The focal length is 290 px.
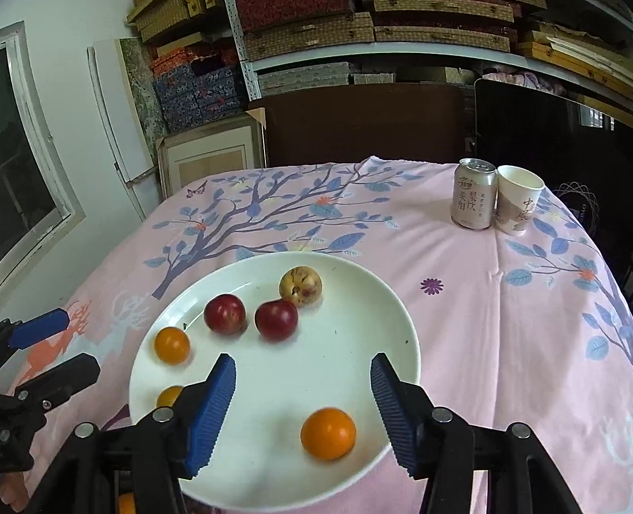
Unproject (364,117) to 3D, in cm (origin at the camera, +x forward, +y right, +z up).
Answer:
(103.9, 19.4, 56.2)

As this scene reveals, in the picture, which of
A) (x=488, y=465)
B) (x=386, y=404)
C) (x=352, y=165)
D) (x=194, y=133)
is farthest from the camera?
(x=194, y=133)

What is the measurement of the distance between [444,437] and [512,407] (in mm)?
179

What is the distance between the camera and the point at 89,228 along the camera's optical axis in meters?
1.049

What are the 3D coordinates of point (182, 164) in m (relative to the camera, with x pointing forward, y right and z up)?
(1.306, -0.681, 0.493)

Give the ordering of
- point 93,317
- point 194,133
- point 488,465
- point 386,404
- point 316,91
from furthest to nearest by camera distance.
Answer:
point 194,133
point 316,91
point 93,317
point 386,404
point 488,465

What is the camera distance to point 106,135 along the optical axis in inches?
41.28

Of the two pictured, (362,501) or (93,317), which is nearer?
(362,501)

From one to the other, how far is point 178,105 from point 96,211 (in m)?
0.712

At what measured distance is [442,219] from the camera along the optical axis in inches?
15.65

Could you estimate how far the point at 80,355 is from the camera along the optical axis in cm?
10.4

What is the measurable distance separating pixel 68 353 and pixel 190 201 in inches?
16.89

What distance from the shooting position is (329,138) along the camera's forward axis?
3.692 ft

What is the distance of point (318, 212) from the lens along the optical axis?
0.458 meters

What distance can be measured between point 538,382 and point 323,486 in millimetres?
197

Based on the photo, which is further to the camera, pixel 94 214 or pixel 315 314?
pixel 94 214

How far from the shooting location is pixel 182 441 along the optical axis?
2.36 inches

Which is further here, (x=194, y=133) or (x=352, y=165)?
(x=194, y=133)

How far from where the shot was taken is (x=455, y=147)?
3.216 feet

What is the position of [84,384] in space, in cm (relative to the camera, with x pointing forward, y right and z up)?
(10.2, -12.2, -6.3)

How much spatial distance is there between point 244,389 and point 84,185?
137.3 centimetres

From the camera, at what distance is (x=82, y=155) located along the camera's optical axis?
95.3cm

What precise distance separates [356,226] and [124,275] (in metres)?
0.386
